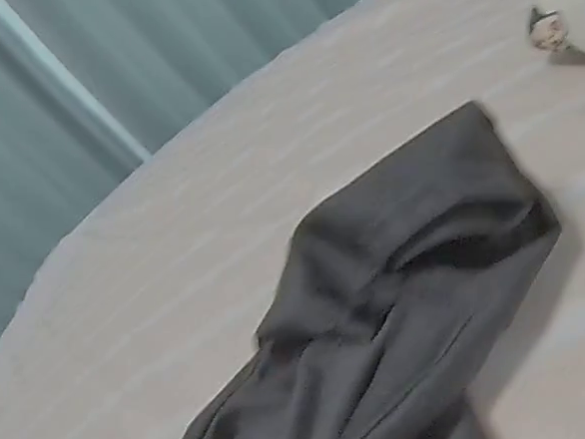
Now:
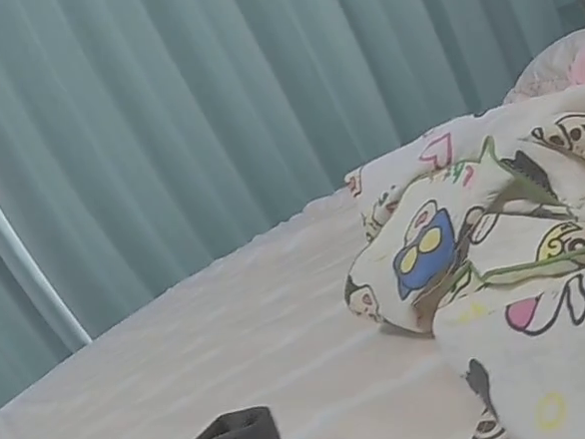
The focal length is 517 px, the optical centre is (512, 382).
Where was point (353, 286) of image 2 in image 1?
[539, 15]
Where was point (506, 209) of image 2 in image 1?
out of view
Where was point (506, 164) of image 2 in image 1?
out of view
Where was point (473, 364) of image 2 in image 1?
out of view
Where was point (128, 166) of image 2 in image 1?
out of view
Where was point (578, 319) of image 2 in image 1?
out of view
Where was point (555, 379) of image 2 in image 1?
out of view
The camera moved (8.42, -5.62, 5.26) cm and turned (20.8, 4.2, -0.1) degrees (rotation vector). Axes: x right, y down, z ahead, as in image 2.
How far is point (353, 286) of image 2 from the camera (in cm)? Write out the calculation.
Same point in image 1: (539, 15)
Lens distortion: too large to triangulate
Depth: about 28.4 cm
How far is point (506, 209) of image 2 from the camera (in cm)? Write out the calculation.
Same point in image 1: out of view, so can't triangulate
Depth: about 23.7 cm
